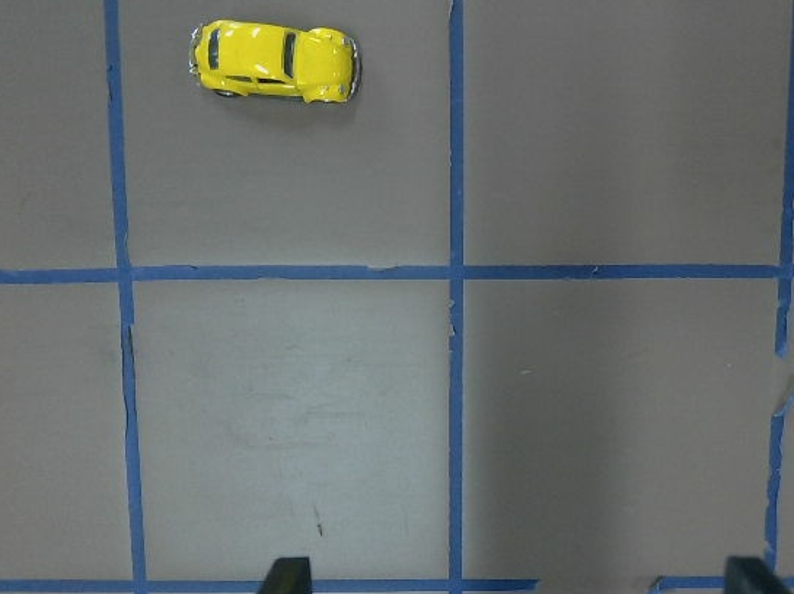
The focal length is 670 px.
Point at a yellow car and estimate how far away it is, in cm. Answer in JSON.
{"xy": [241, 58], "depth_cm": 44.7}
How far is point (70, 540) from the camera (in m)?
0.511
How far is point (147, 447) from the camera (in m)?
0.504
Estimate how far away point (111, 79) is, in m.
0.476
